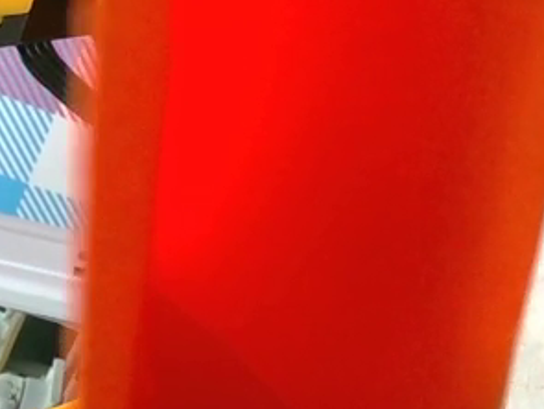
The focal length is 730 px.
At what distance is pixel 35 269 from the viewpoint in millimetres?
444

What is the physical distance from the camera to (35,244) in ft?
1.481

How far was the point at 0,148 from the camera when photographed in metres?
0.707

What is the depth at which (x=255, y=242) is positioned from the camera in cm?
5.7

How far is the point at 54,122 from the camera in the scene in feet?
2.311

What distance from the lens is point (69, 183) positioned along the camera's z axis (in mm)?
736

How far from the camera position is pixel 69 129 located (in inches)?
27.97

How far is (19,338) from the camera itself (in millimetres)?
1421

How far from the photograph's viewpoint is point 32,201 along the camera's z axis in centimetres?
73.7
